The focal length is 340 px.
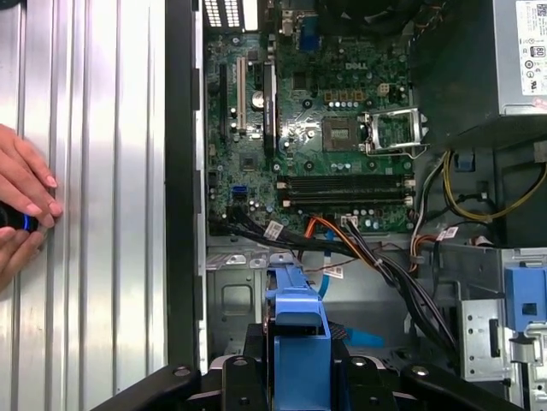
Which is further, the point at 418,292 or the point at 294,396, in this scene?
the point at 418,292

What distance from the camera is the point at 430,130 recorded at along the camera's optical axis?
14.92 inches

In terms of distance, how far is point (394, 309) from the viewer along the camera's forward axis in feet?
1.366

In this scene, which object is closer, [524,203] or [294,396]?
[294,396]

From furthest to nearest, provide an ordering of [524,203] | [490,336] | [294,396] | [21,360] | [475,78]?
1. [21,360]
2. [524,203]
3. [475,78]
4. [490,336]
5. [294,396]

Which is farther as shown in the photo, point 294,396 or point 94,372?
point 94,372

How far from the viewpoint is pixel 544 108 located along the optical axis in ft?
0.878

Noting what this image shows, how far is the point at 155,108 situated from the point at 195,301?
0.281 m

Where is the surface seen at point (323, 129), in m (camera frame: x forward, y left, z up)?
(0.407, -0.063, 0.095)

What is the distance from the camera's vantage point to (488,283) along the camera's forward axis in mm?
276

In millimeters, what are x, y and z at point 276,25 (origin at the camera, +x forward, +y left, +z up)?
(385, -6, 210)

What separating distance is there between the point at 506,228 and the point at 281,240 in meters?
0.269

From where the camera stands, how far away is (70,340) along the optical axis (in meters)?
0.409

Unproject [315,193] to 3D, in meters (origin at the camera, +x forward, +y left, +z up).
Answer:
(0.394, -0.052, 0.018)

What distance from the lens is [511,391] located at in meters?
0.256

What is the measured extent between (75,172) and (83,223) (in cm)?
6.5

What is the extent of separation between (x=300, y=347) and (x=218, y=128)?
32.5 centimetres

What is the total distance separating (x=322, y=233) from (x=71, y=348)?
334mm

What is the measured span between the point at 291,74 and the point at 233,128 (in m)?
0.098

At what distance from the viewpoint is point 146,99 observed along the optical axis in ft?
1.400

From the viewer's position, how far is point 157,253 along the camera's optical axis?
416 mm

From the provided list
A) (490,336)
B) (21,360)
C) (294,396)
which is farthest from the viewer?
(21,360)

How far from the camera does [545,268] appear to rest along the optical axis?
249mm
